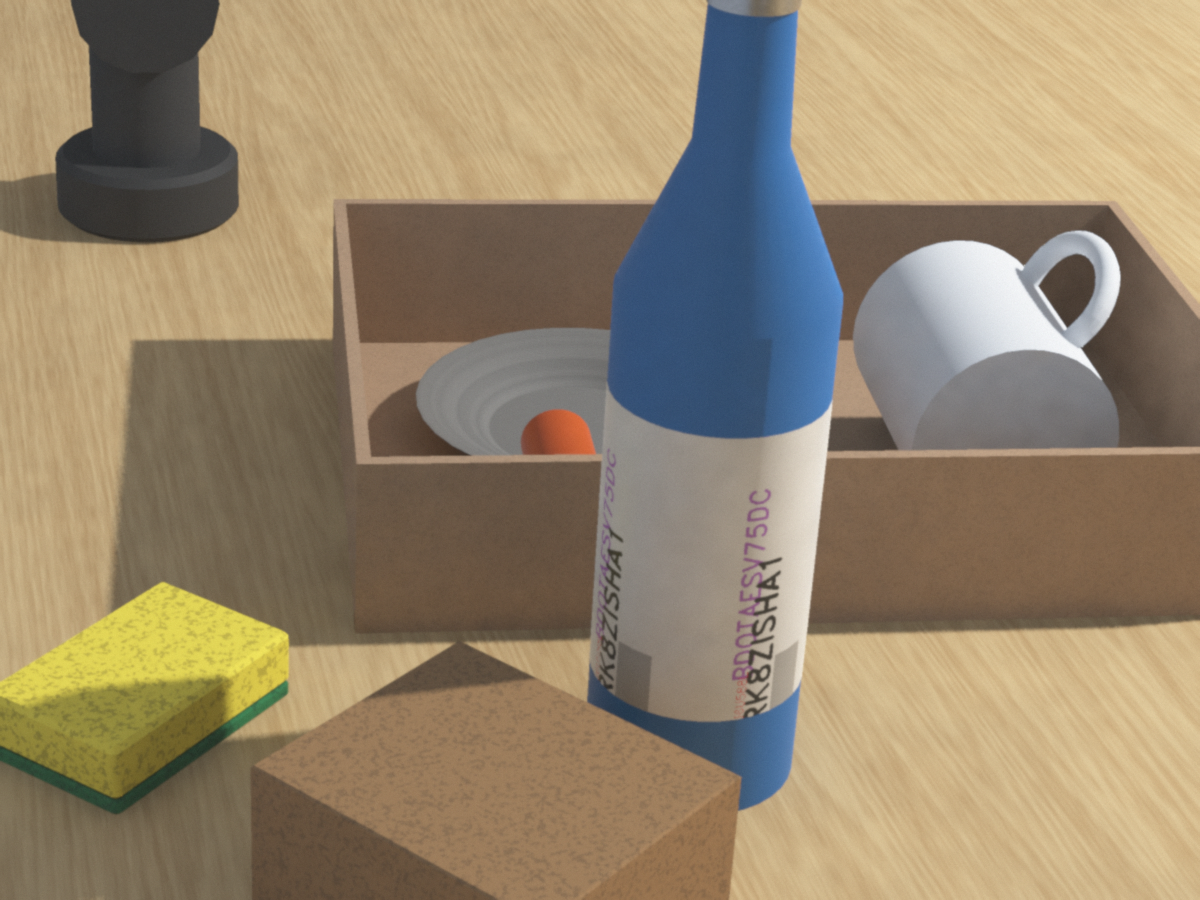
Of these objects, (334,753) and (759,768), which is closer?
(334,753)

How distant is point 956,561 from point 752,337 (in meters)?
0.23

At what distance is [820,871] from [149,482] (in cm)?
36.7

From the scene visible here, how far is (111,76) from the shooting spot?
1259mm

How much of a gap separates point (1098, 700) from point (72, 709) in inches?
15.18

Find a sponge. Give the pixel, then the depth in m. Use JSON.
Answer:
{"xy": [140, 696], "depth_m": 0.865}

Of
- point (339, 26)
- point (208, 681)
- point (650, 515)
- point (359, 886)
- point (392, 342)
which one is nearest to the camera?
point (359, 886)

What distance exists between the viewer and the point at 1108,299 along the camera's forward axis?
3.388 ft

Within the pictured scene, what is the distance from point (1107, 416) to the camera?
3.374 feet

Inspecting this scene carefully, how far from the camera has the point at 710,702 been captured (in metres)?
0.85

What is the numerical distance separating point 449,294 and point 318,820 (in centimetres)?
46.3

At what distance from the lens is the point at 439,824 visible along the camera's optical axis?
745mm

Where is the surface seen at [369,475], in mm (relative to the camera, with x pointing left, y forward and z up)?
(87, 928, -10)

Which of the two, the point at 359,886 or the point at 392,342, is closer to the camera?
the point at 359,886

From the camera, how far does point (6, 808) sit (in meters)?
0.85

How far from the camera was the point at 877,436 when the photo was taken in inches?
44.35

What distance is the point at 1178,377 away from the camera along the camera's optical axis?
1111mm

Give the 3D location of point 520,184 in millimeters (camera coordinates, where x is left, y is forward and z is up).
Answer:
(44, 1381, 149)
